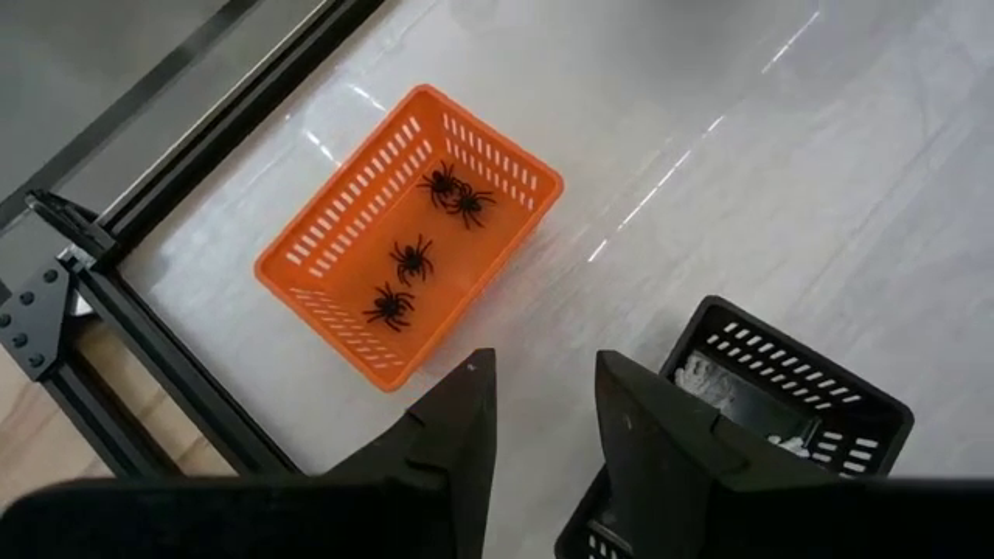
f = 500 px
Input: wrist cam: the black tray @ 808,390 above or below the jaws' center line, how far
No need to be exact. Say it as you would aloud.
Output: down by nine centimetres
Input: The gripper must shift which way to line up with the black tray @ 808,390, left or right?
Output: right
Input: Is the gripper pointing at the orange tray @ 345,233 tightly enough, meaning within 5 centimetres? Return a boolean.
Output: false
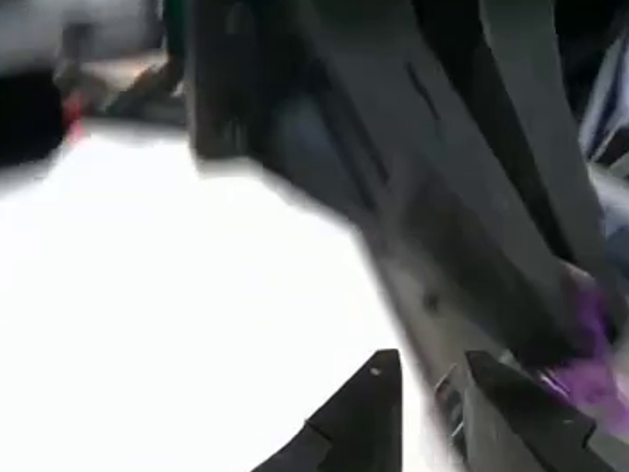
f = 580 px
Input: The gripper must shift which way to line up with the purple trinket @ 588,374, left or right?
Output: right
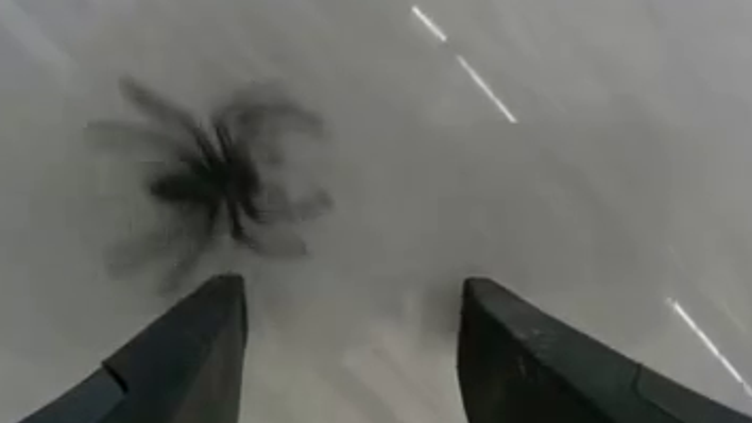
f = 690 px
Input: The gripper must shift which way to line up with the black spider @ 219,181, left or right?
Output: left
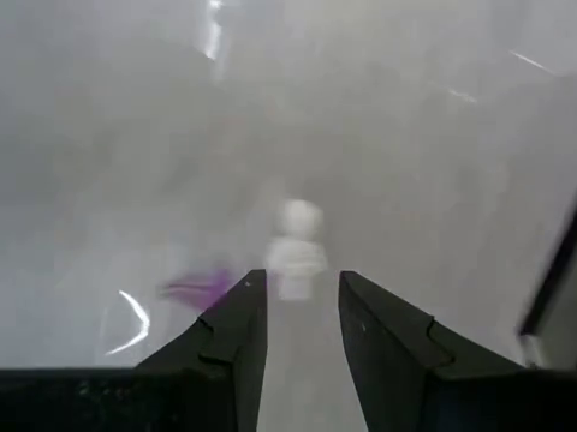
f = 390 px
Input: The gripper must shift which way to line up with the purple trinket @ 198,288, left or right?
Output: left
